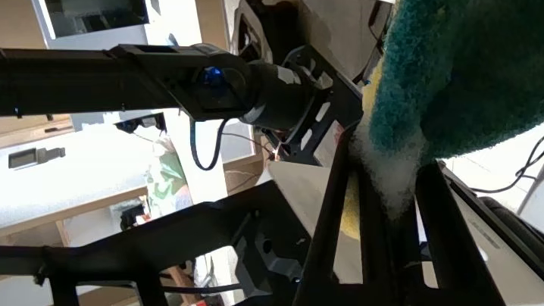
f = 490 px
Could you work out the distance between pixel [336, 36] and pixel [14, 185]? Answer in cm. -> 230 cm
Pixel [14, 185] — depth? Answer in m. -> 3.29 m
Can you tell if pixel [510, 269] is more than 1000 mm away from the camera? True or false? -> false
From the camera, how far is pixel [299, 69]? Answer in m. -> 0.67 m
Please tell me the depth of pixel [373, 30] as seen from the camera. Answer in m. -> 1.91 m
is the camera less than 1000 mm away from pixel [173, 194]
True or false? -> false
